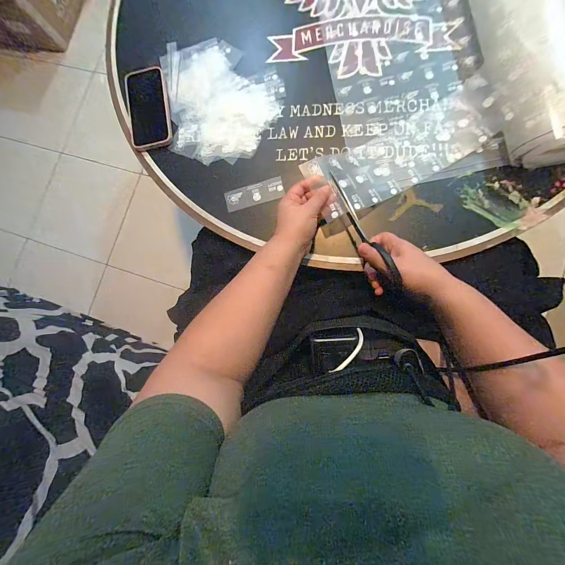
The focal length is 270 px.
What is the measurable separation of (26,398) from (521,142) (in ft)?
4.224

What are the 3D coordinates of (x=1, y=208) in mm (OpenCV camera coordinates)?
(-1398, -368, 1347)

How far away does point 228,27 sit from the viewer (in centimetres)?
51.5

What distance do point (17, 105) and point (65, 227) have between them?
0.589m

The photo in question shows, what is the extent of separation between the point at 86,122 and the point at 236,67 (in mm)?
1410

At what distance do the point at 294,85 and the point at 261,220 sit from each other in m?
0.252

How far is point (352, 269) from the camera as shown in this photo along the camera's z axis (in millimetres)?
434

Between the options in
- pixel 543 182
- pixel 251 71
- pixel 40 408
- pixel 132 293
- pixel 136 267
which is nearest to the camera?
pixel 543 182

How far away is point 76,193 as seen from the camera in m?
1.393

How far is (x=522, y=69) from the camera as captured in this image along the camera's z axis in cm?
38.1

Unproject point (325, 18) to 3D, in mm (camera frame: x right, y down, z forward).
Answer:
(78, -480, 492)

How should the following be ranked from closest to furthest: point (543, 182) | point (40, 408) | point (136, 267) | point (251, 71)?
point (543, 182) < point (251, 71) < point (40, 408) < point (136, 267)

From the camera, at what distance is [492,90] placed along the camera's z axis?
1.356 feet

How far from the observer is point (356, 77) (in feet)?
1.545

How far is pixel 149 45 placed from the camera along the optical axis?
1.727 feet

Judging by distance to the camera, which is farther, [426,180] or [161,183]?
[161,183]

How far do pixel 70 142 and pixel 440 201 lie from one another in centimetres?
178.7

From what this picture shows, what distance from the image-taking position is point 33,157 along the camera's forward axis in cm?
138.4

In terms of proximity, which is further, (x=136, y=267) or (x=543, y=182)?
(x=136, y=267)

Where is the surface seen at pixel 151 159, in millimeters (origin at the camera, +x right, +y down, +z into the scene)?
(-242, -227, 500)

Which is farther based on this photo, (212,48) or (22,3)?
(22,3)

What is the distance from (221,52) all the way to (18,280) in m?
1.447

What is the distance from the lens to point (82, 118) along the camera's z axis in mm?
1414
